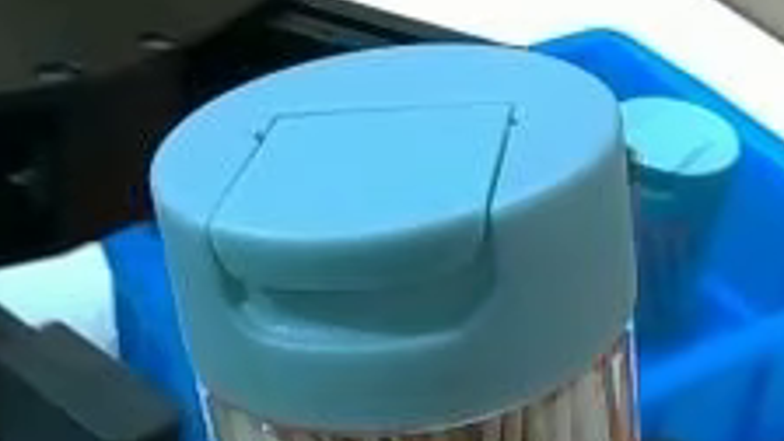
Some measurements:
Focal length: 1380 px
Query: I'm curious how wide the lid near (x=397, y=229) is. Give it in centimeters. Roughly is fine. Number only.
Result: 4
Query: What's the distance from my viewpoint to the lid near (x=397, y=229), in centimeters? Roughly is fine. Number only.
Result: 12
